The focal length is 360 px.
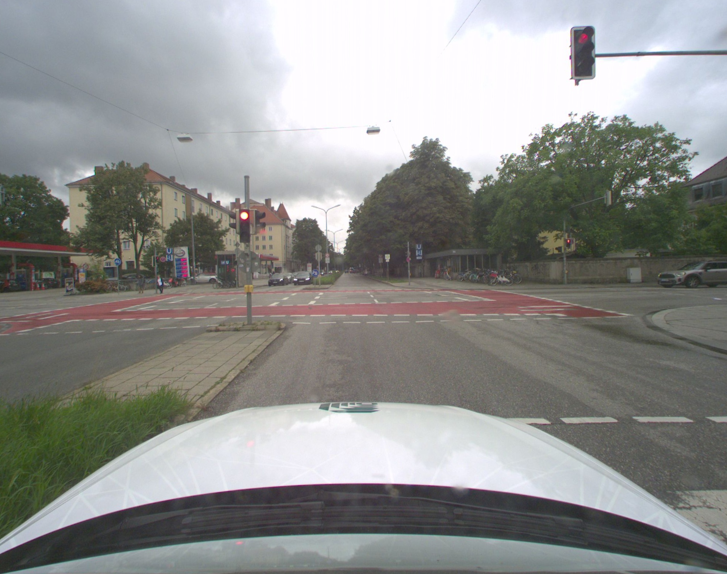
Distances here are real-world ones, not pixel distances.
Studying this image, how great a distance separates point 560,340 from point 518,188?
70.8 feet

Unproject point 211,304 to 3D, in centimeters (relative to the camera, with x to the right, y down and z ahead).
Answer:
(-745, 85, 1706)

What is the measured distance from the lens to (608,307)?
42.4 feet

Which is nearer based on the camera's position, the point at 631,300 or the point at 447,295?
the point at 631,300

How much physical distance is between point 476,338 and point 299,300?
39.4ft

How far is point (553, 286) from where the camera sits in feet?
83.7

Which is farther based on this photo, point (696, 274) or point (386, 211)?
point (386, 211)

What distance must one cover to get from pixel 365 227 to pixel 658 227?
2926 cm

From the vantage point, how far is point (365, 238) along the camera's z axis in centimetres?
4650

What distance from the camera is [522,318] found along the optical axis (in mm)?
10693

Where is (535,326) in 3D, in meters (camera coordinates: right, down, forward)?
(4.30, 0.97, 9.34)

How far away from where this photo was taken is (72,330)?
10392 millimetres

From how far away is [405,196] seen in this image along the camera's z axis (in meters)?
52.2

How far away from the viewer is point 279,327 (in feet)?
29.3

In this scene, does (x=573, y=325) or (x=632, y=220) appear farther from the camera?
(x=632, y=220)

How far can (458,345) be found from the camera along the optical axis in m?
7.23

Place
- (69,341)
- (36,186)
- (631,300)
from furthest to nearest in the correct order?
(36,186) > (631,300) > (69,341)

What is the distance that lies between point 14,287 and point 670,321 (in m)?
57.5

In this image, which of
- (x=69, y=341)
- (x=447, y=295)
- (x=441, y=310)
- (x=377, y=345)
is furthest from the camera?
(x=447, y=295)

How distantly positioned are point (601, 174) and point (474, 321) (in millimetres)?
20799

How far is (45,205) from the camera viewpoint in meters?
59.6

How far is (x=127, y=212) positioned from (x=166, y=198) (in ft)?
61.7

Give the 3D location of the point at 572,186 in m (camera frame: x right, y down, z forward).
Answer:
(14.16, -6.78, 24.80)
